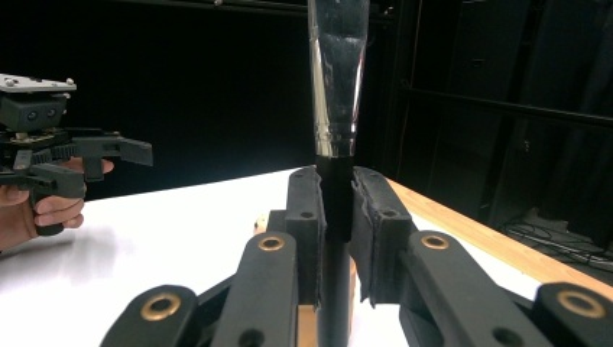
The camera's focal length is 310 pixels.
Q: I'd like the distance from the camera to pixel (324, 321).
A. 9.3 centimetres
B. 15.7 centimetres
C. 26.5 centimetres
A: A.
Q: Which sits further from the lens, pixel (203, 45) or pixel (531, 18)?
A. pixel (203, 45)
B. pixel (531, 18)
A: B.
Q: How far from the camera would you say pixel (323, 300) is?
A. 9.5 centimetres
B. 41.3 centimetres
C. 19.8 centimetres
D. 86.1 centimetres
A: A.
Q: So is pixel (521, 155) further from the camera than 300 centimetres, would you say?
A. Yes
B. No
A: B.
Q: What is the true 3D distance from pixel (519, 233) to pixel (324, 321)?
A. 201.8 centimetres
B. 602.6 centimetres
C. 1041.2 centimetres
D. 348.8 centimetres
A: A.
Q: Identify the one closer to the camera: pixel (519, 233) or pixel (448, 152).
A. pixel (448, 152)
B. pixel (519, 233)
A: A.
